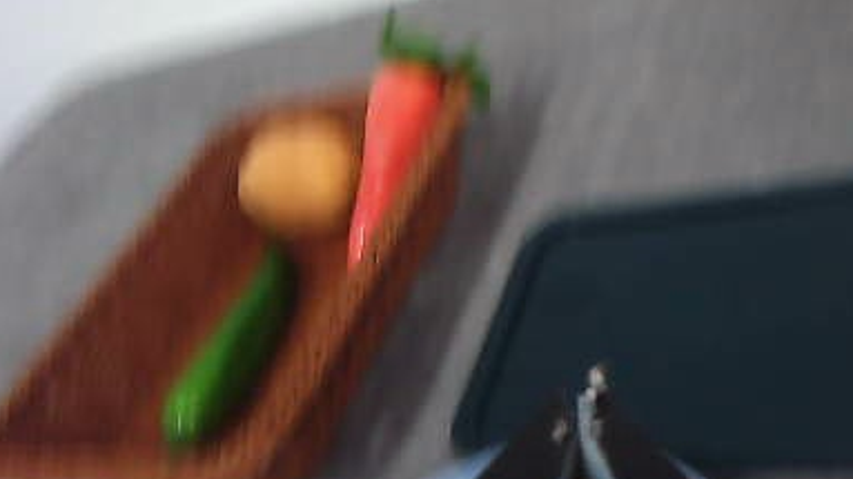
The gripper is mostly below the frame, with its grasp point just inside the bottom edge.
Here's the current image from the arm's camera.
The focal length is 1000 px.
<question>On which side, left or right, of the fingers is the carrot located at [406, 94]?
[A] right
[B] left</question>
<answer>[B]</answer>
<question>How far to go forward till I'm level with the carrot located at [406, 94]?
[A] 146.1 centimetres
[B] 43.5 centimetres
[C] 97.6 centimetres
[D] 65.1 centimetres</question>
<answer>[B]</answer>
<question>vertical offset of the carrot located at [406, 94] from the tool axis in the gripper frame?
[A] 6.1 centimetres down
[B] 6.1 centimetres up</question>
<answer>[A]</answer>
